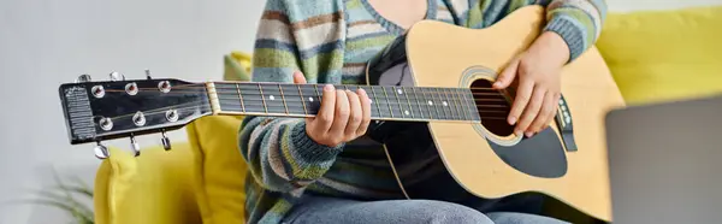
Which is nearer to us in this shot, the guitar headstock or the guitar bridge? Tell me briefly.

the guitar headstock

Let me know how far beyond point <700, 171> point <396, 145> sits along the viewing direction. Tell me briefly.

About 0.80 m.

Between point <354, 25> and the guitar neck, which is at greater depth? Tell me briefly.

Point <354, 25> is the farther one.

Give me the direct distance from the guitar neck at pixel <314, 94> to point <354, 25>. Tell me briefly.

The distance is about 0.35 m.

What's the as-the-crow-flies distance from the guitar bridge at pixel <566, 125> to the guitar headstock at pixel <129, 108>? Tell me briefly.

Approximately 0.95 m.

